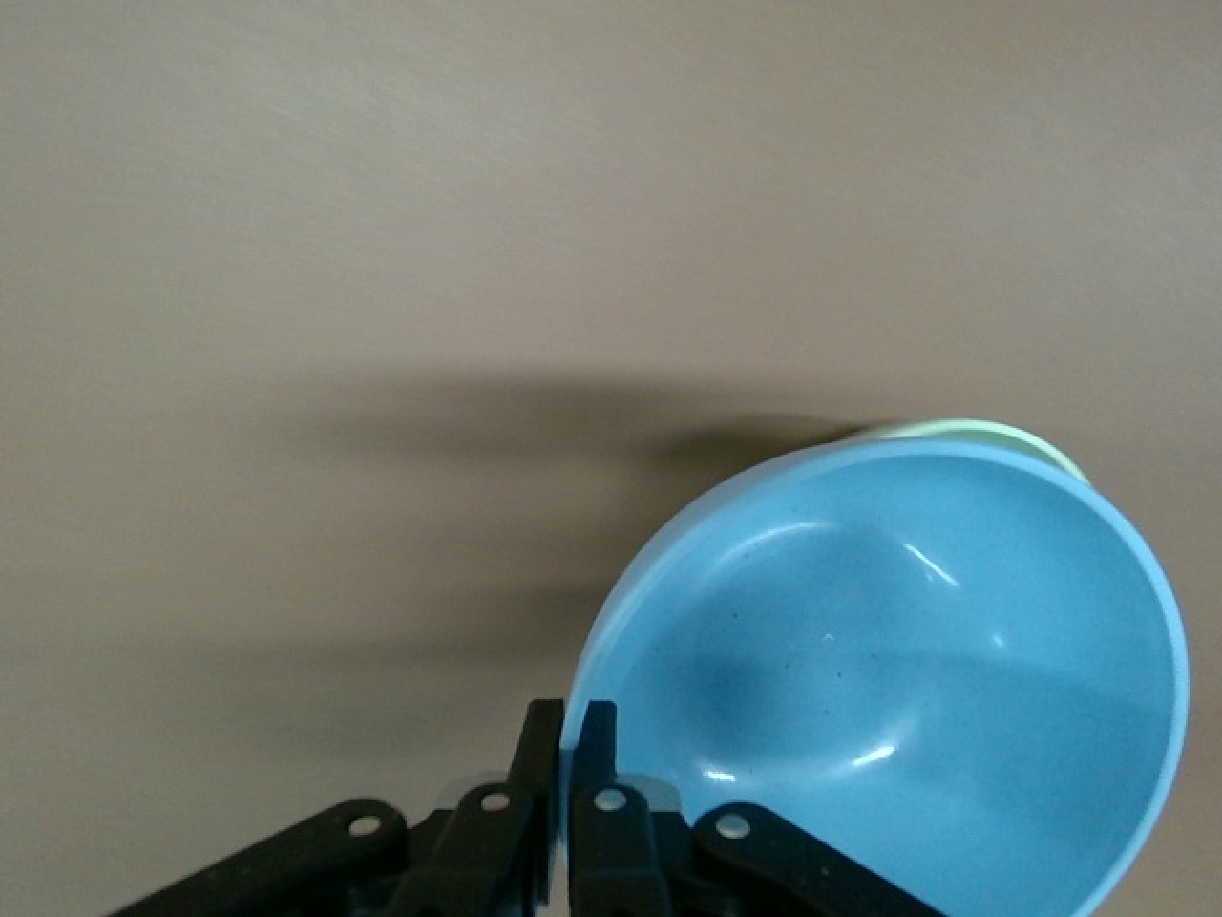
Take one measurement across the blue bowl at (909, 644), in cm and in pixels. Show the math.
Physical size ≈ 13.2 cm
Opposite edges: (639, 556), (1178, 755)
Size in the image = √((1178 − 639)² + (755 − 556)²) = 575 px
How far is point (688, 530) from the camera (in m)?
0.17
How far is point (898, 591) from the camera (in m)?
0.20
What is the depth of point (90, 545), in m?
0.27
